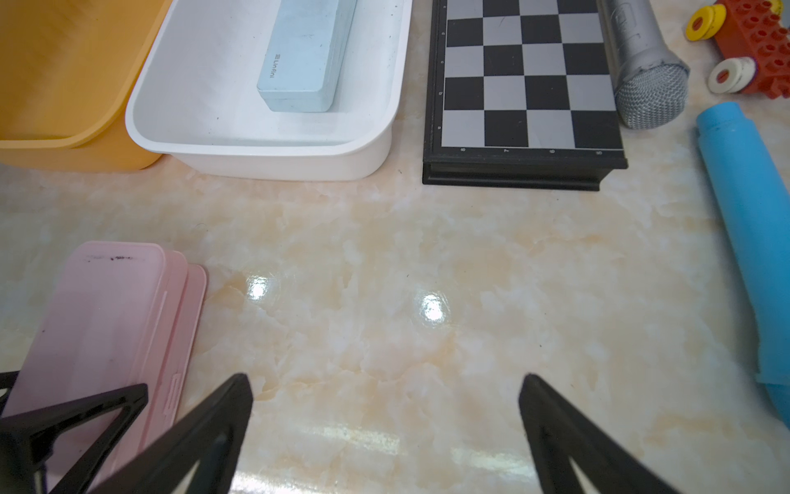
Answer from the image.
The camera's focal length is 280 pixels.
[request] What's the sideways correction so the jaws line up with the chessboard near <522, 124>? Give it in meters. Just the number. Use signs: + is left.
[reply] -0.116
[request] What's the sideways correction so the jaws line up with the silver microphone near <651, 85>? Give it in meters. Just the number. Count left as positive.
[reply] -0.219
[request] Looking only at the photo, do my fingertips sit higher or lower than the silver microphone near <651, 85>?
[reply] lower
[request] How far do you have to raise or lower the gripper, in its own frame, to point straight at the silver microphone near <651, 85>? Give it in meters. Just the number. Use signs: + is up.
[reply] 0.091
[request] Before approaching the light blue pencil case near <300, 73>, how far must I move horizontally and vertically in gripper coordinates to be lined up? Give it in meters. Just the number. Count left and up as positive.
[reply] 0.083, 0.101
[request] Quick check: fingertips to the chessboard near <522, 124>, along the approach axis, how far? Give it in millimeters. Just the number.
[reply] 194
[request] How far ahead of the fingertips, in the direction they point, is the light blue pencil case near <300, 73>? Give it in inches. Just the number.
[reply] 9.1
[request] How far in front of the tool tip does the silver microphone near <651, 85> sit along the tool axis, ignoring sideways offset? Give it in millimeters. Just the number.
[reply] 198
